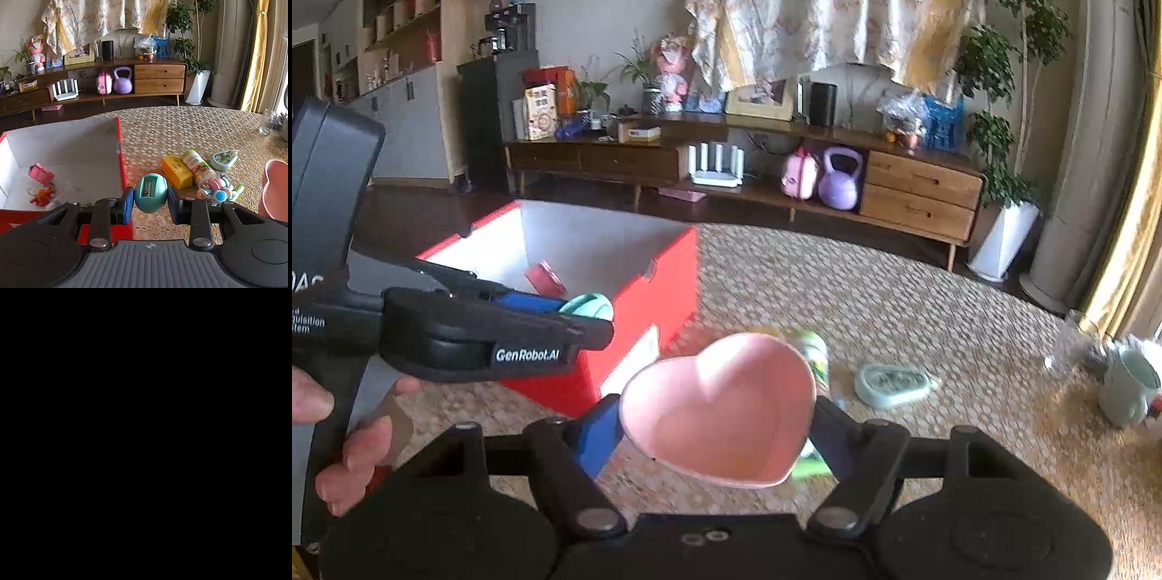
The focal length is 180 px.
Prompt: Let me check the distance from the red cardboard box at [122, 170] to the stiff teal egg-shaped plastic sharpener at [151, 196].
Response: 94 mm

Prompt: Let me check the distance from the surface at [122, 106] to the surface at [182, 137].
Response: 1432 mm

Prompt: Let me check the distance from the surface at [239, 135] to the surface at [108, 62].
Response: 1472 mm

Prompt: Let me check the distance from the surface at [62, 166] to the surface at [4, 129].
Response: 1782 mm

